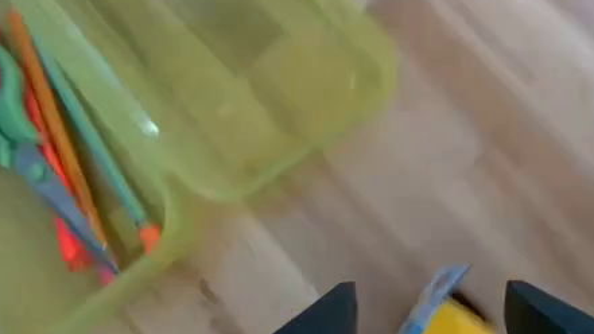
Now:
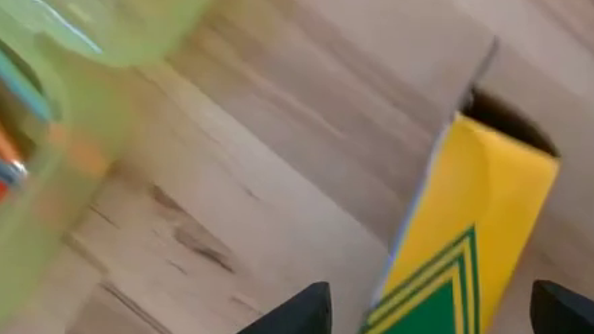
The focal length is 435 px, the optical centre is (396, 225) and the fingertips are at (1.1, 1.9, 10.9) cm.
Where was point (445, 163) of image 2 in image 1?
[434, 325]
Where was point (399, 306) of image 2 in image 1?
out of view
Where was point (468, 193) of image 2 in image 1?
out of view
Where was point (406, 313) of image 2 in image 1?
out of view
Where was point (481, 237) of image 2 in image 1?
out of view
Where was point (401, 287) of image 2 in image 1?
out of view
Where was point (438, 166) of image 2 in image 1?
[429, 326]
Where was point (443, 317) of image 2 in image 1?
out of view
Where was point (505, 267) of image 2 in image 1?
out of view
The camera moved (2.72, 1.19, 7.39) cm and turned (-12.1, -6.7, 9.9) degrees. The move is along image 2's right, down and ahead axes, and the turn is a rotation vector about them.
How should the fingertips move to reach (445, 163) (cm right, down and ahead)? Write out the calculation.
In image 1: (434, 325)
Lens distortion: small
With the camera's turn undone = (434, 325) rotated by (12.1, 6.7, -9.9) degrees = (493, 220)
Parallax in y = 220 - 163 = 57 px
Pixels from centre = 220 - 225 = -5 px
Depth = (focal length · move down - pixels from centre · move ahead) / parallax = (435 · 1.19 - (-5) · 7.39) / 57 = (517.65 - (-36.95)) / 57 = 554.6 / 57 = 9.7 cm
Right of the camera = (x - centre x) · depth / focal length = (445 - 396) · 9.7 / 435 = 1.1 cm
Down from the camera = (y - centre y) · depth / focal length = (163 - 225) · 9.7 / 435 = -1.4 cm
From the fingertips = (right, down, depth) - fingertips = (1.1, -1.4, 9.7) - (1.1, 1.9, 10.9) = (0.0, -3.3, -1.2) cm
Would closing now pinch that exact spot? no
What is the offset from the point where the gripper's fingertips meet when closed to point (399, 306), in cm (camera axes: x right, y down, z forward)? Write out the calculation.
In image 1: out of view, so can't triangulate
Estimated depth ≈ 10.1 cm
Right of the camera = (x - centre x) · depth / focal length = (399 - 396) · 10.1 / 435 = 0.1 cm
Down from the camera = (y - centre y) · depth / focal length = (306 - 225) · 10.1 / 435 = 1.9 cm
From the fingertips = (right, down, depth) - fingertips = (0.1, 1.9, 10.1) - (1.1, 1.9, 10.9) = (-1.0, 0.0, -0.8) cm
Would closing now pinch that exact spot? yes
